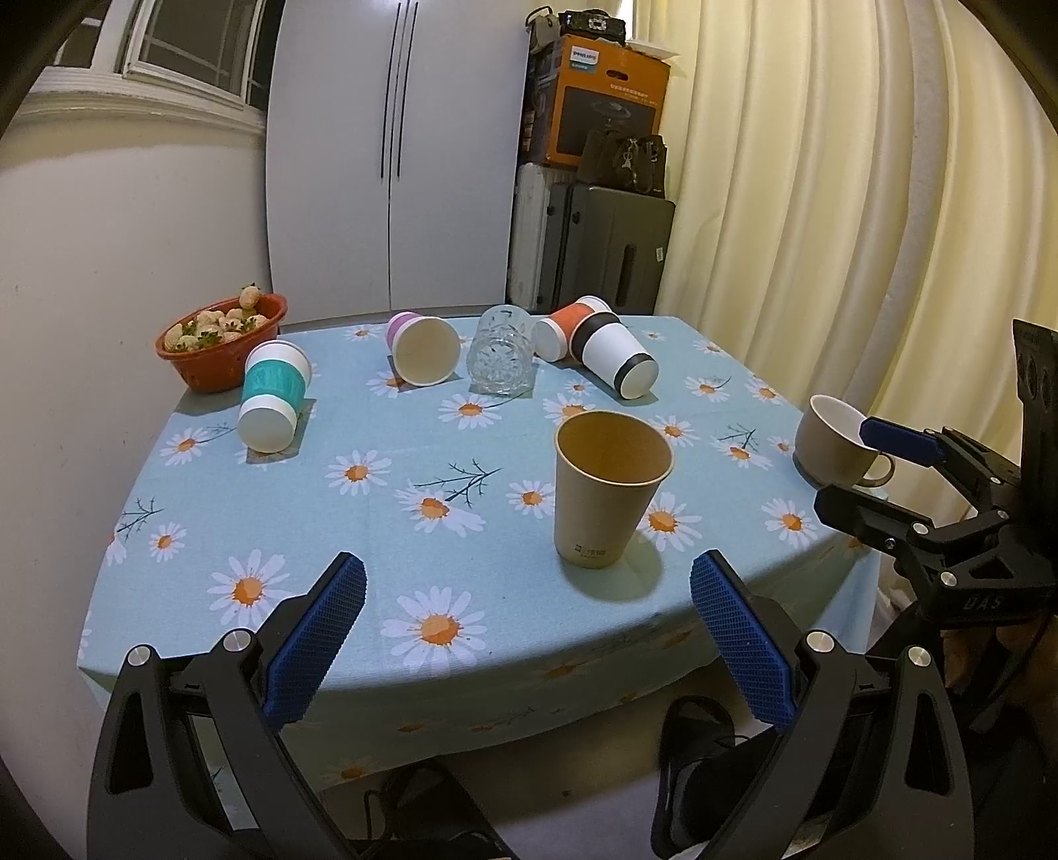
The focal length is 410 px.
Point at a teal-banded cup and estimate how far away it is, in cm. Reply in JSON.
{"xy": [277, 368], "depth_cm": 31.7}
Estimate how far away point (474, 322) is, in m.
0.587
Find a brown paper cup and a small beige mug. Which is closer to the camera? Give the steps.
Brown paper cup: at (611, 458), depth ≈ 26.9 cm
Small beige mug: at (832, 452), depth ≈ 32.5 cm
Compare the depths: 26.9 < 32.5
Answer: brown paper cup
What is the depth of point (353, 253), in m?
1.383
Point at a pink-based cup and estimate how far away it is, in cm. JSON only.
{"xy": [424, 344], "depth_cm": 40.6}
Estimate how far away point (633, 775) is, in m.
0.444
